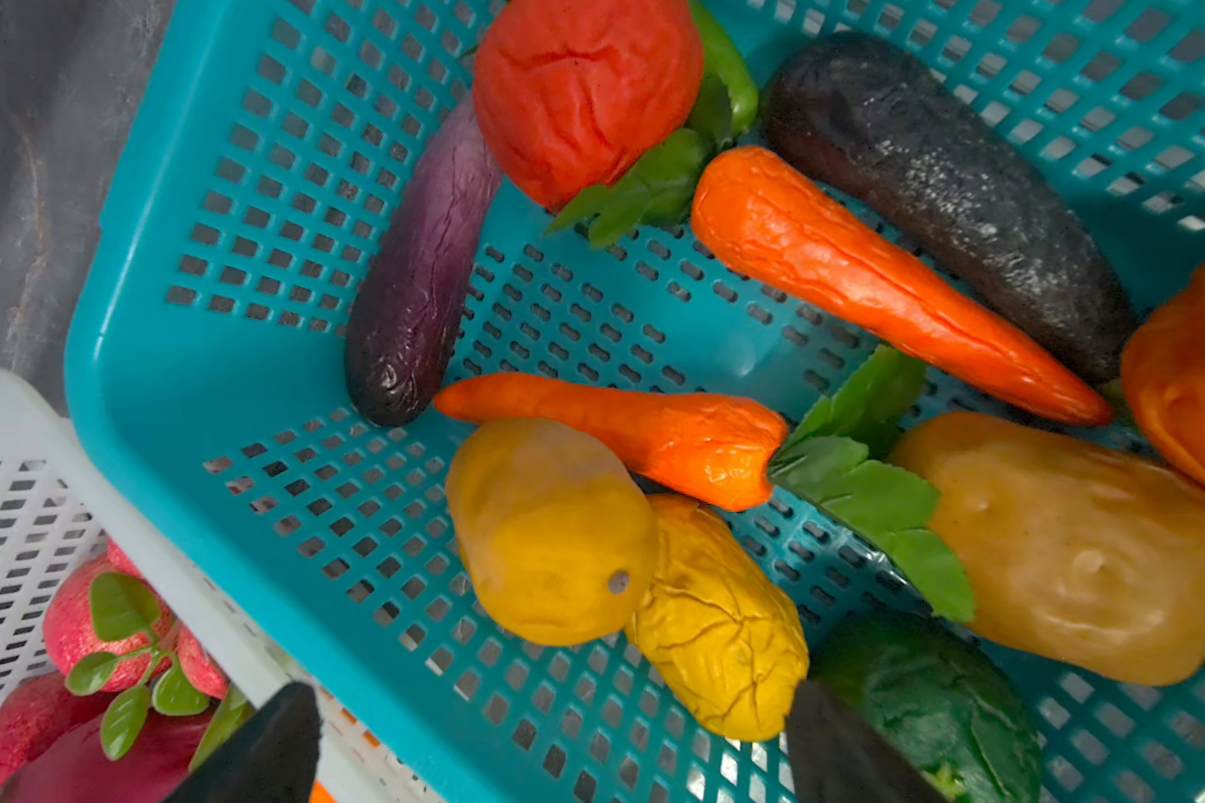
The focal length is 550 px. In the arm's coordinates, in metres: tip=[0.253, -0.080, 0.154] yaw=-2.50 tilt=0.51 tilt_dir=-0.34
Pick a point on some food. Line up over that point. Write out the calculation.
Food: at (1114, 565)
Spot straight below the gripper: (602, 599)
Offset right in the picture ~ 0.127 m
Offset up in the picture ~ 0.006 m
Picture right, in the arm's axes = (cos(yaw), sin(yaw)) = (cos(-2.50), sin(-2.50)) = (-0.801, -0.598)
Picture up, in the arm's axes = (-sin(yaw), cos(yaw)) = (0.598, -0.801)
Move = offset right * picture right + offset up * picture up = 0.127 * (-0.801, -0.598) + 0.006 * (0.598, -0.801) = (-0.098, -0.081) m
Goal = tip + move = (0.253, -0.080) + (-0.098, -0.081) = (0.155, -0.161) m
Distance to move = sqrt((-0.098)**2 + (-0.081)**2) = 0.127 m
Lined up to begin with (within 0.02 m)? 0.127 >= 0.02, so no
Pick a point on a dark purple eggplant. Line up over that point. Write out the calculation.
Dark purple eggplant: at (405, 319)
Spot straight below the gripper: (602, 599)
Offset right in the picture ~ -0.086 m
Offset up in the picture ~ 0.073 m
Picture right, in the arm's axes = (cos(yaw), sin(yaw)) = (cos(-2.50), sin(-2.50)) = (-0.801, -0.598)
Picture up, in the arm's axes = (-sin(yaw), cos(yaw)) = (0.598, -0.801)
Move = offset right * picture right + offset up * picture up = -0.086 * (-0.801, -0.598) + 0.073 * (0.598, -0.801) = (0.113, -0.007) m
Goal = tip + move = (0.253, -0.080) + (0.113, -0.007) = (0.366, -0.087) m
Distance to move = sqrt(0.113**2 + (-0.007)**2) = 0.113 m
Lined up to begin with (within 0.02 m)? 0.113 >= 0.02, so no
